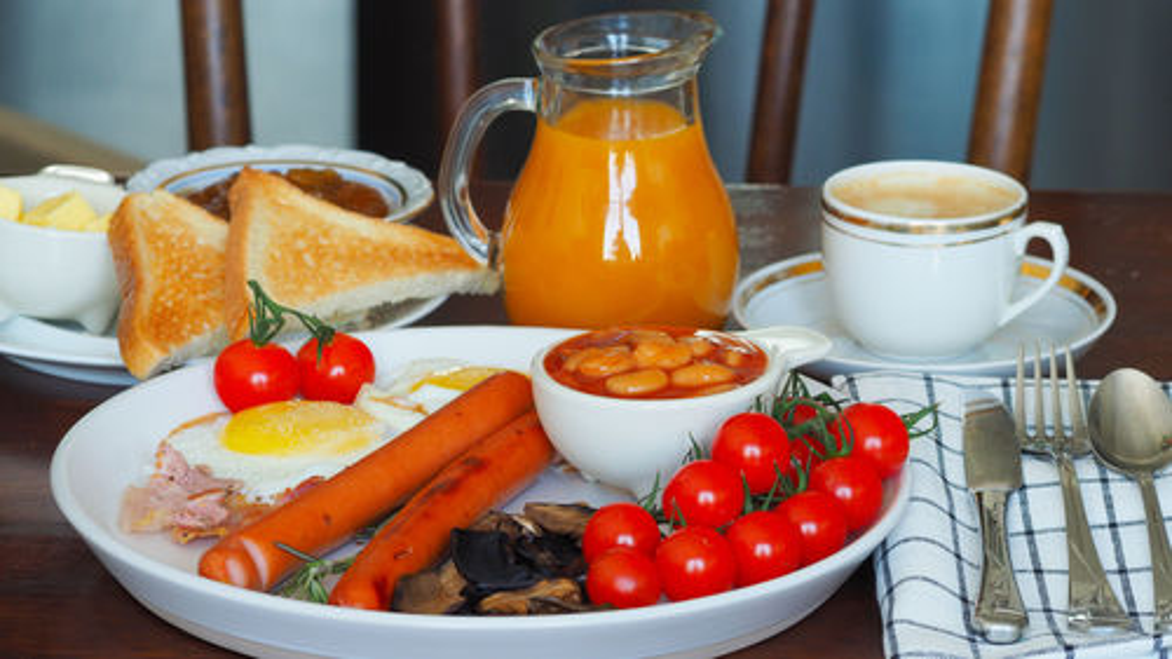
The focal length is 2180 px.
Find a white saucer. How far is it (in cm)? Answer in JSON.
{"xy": [992, 357], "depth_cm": 93.5}
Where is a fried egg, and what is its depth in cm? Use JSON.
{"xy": [317, 430], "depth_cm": 80.4}
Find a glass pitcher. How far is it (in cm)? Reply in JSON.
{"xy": [605, 179], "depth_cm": 89.3}
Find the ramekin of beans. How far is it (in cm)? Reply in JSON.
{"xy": [655, 395], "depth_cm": 76.6}
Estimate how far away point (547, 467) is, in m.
0.82
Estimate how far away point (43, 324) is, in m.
0.95
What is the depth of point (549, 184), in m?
0.91
